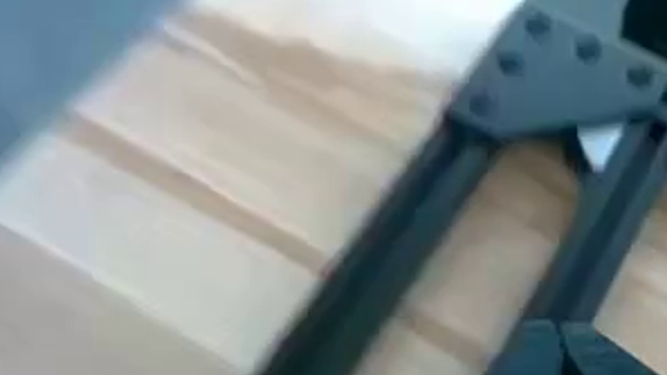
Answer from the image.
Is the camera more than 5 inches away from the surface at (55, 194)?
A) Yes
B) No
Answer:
A)
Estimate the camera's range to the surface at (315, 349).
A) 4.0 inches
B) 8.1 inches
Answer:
B)
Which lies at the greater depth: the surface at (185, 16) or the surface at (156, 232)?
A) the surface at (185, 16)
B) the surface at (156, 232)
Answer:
A)
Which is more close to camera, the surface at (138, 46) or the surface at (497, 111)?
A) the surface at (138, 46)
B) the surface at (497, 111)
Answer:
B)
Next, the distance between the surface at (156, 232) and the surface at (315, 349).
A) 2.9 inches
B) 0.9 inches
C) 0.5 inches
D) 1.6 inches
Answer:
A)
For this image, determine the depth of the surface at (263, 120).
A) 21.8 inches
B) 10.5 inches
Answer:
B)
